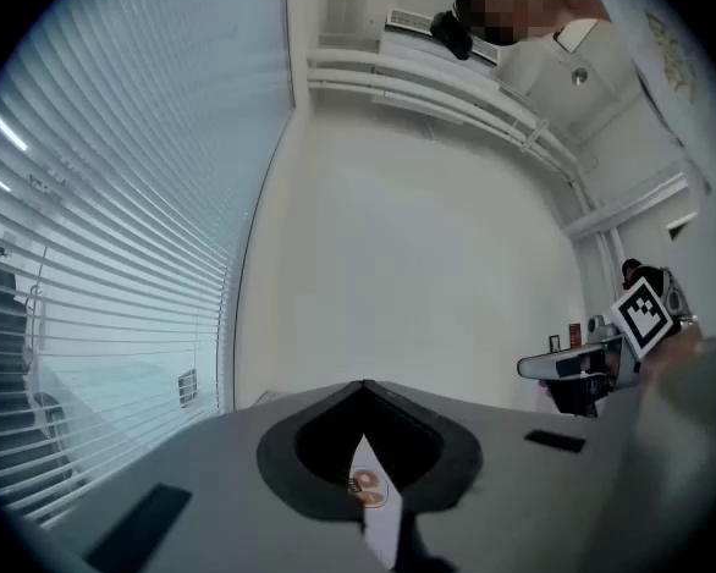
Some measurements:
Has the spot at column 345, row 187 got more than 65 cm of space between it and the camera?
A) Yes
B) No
A)
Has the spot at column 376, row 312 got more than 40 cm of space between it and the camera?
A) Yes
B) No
A)
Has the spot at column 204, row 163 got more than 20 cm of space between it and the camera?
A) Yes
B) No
A)
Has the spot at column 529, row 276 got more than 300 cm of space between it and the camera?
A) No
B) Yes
A)
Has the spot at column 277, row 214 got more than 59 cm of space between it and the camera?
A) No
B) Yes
B)
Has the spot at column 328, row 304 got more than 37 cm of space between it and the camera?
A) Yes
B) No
A)
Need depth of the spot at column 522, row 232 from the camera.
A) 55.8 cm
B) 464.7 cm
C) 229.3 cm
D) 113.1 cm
D)
